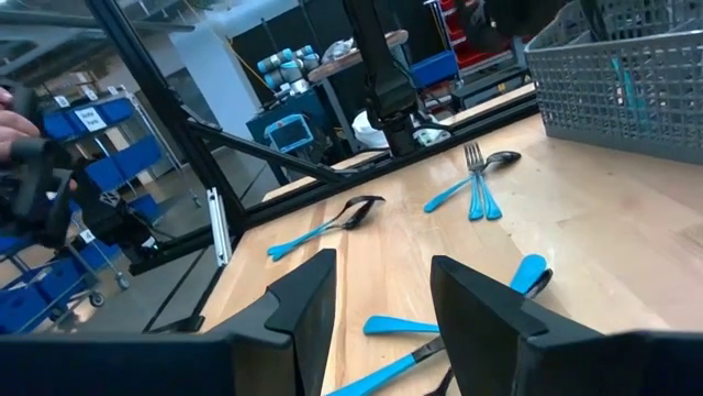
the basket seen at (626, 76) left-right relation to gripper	right
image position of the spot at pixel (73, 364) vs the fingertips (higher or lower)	lower
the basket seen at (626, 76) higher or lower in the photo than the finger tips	higher
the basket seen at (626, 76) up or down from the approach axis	up
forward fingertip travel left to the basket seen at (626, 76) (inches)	12
